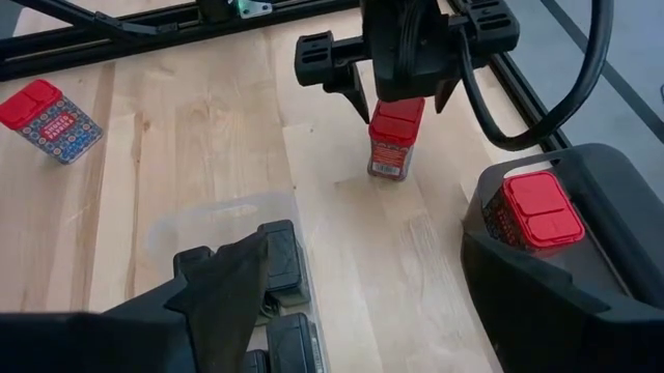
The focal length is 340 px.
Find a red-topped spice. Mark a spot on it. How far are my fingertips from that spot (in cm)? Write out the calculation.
Where the fingertips would meet: pixel (367, 244), depth ≈ 10.9 cm
Red-topped spice: pixel (395, 137), depth ≈ 32.8 cm
Forward = object depth − fingertip depth = 32.8 − 10.9 = 21.9 cm
Right of the fingertips ≈ 4.8 cm
Down from the fingertips ≈ -6.7 cm
Straight-line distance = √(forward² + right² + down²) = √(21.9² + 4.8² + (-6.7)²) = 23.4 cm
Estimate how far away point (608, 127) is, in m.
1.388
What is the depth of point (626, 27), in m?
1.661
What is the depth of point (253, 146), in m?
0.430
